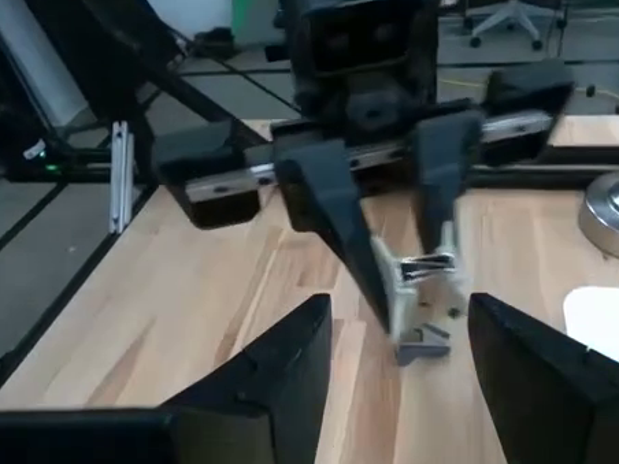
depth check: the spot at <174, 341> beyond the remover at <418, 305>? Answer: yes
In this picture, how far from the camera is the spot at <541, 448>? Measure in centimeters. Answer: about 6.8 cm
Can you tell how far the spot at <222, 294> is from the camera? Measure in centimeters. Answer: about 52.4 cm
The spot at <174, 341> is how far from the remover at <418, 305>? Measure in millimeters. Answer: about 381 mm
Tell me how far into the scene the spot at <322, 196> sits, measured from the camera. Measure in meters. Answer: about 0.179 m
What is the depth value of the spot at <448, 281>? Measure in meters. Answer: about 0.158 m
